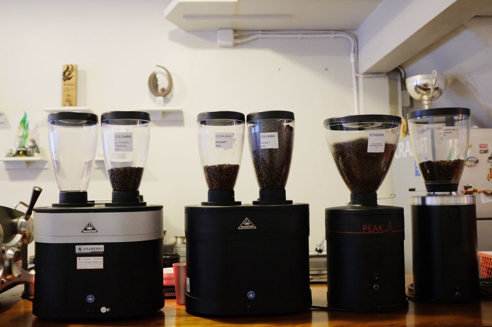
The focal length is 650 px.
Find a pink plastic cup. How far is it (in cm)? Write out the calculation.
Pixel: (180, 281)
Edge pixels: (179, 262), (180, 304)
Apparent span = sqrt((180 - 179)^2 + (304 - 262)^2) = 42 px
Real span: about 12.9 cm
Depth = focal length * real span / apparent span = 650 * 12.9 / 42 = 199.6 cm
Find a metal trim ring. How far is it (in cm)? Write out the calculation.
Pixel: (442, 200)
Edge pixels: (409, 200), (474, 200)
Apparent span = 474 - 409 = 65 px
Real span: about 19.7 cm
Depth = focal length * real span / apparent span = 650 * 19.7 / 65 = 197.0 cm
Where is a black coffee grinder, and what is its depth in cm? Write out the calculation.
Pixel: (98, 231)
Edge pixels: (96, 316), (105, 113)
Apparent span = sqrt((105 - 96)^2 + (316 - 113)^2) = 203 px
Real span: about 58.1 cm
Depth = focal length * real span / apparent span = 650 * 58.1 / 203 = 186.0 cm
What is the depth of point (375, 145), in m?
1.975
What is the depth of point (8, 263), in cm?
194.6
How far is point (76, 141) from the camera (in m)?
2.007
